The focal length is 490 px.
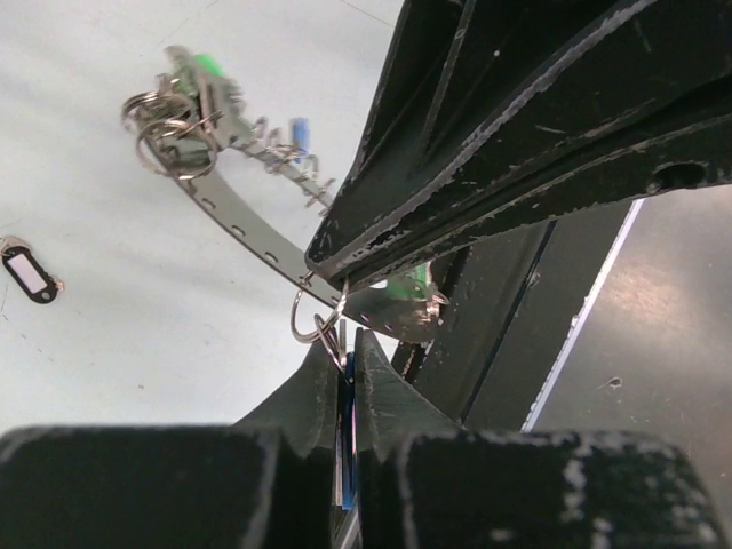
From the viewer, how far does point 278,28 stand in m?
0.350

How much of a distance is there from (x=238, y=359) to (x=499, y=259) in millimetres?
235

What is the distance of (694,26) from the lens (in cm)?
6.8

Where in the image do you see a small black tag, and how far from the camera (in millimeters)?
(30,272), 364 millimeters

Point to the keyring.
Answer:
[165, 146]

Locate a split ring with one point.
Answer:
(307, 315)

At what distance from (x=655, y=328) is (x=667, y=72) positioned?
1.475 feet

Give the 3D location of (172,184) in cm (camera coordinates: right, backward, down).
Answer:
(-14.6, -36.7, -6.8)

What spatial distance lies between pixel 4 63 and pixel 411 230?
36.6 centimetres

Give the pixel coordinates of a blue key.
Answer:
(348,458)

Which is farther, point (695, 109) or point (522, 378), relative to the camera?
point (522, 378)

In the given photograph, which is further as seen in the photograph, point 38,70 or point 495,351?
point 495,351

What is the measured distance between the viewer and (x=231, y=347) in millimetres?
407

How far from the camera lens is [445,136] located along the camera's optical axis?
0.357ft

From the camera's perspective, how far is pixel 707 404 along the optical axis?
49.0 cm

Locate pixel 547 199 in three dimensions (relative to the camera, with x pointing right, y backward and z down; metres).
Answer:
(0.037, -0.100, -0.015)

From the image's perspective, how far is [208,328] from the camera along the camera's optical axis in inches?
15.75

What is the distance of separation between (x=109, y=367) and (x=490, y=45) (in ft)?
1.297

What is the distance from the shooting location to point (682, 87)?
0.076m

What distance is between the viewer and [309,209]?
387 mm

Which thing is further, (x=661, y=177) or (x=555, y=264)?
(x=555, y=264)
